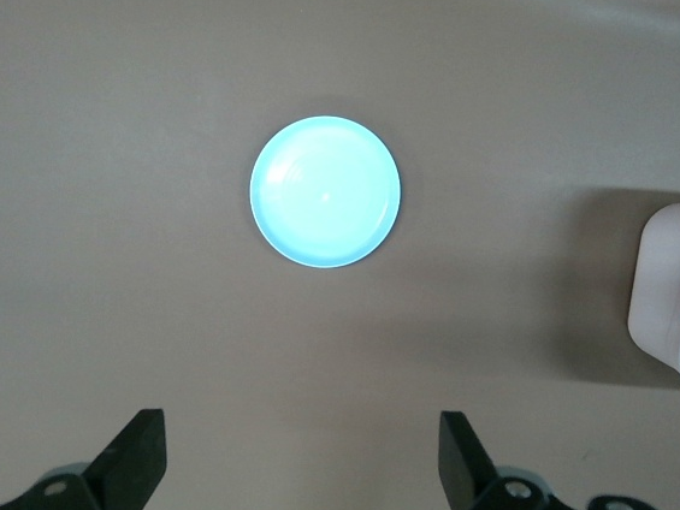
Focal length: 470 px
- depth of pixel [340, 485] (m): 0.636
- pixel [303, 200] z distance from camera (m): 0.590
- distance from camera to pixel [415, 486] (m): 0.637
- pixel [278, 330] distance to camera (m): 0.613
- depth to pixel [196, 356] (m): 0.616
